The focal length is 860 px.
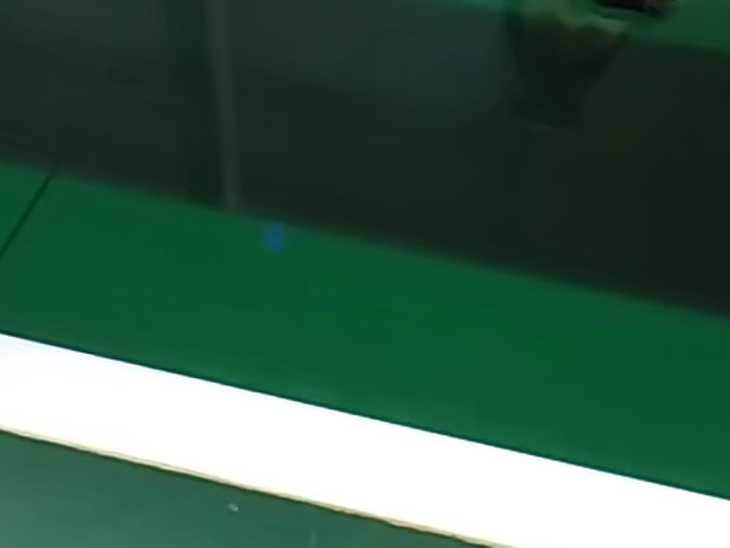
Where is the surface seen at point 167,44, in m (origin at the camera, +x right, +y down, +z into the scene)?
(-0.167, -0.194, 0.736)

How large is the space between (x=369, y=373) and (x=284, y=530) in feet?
0.404

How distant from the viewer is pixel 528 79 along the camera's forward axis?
3.715ft

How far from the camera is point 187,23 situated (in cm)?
73.3

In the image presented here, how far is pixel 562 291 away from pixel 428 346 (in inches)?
2.88

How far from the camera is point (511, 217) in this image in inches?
49.13

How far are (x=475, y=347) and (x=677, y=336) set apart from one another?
0.321 feet

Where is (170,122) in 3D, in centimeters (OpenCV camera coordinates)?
(-17.6, -13.8, 78.5)

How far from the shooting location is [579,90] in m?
1.142

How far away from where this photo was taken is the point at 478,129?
3.743 feet

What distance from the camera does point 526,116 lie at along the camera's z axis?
1159mm

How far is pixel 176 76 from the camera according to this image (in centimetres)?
76.1

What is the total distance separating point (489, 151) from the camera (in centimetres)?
117.6

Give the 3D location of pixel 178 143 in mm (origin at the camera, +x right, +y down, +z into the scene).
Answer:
(-173, -121, 805)

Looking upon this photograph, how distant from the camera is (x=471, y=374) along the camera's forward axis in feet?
1.402
